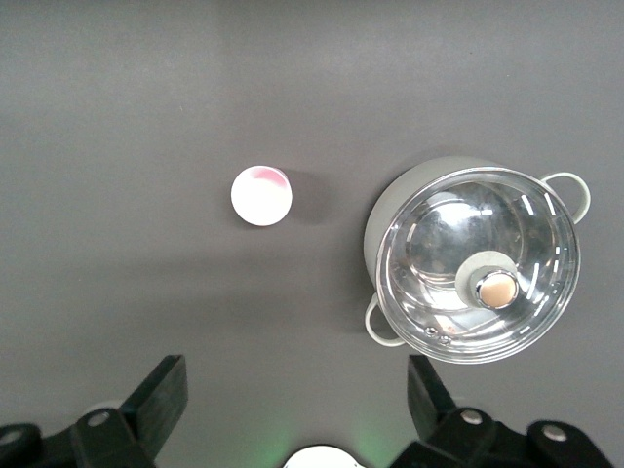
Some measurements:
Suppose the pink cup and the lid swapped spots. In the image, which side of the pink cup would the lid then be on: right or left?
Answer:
left
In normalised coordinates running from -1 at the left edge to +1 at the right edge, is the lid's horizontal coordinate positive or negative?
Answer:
positive
